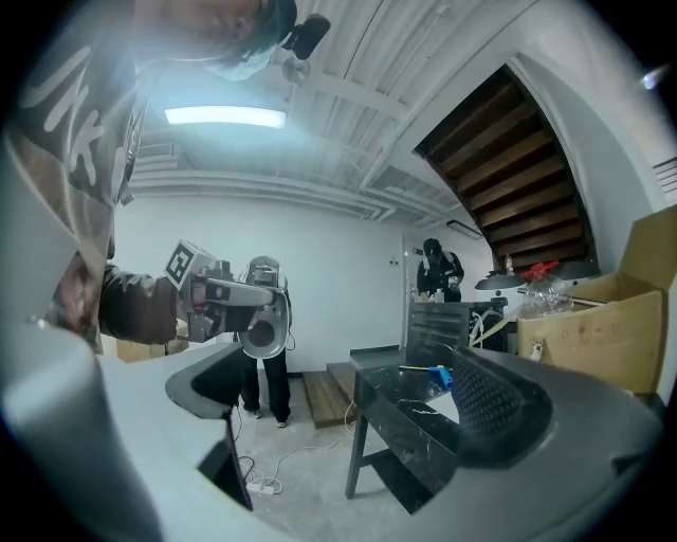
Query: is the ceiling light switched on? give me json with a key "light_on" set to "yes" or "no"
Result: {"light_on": "yes"}
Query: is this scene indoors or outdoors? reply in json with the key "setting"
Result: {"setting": "indoors"}
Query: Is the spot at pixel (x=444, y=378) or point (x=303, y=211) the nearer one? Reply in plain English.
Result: Weighing the spot at pixel (x=444, y=378) against point (x=303, y=211) for camera distance, the nearer is the spot at pixel (x=444, y=378).
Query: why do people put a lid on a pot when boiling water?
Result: a lid traps the heat so the water boils faster.
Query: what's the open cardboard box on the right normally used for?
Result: it's used for storing or shipping things.
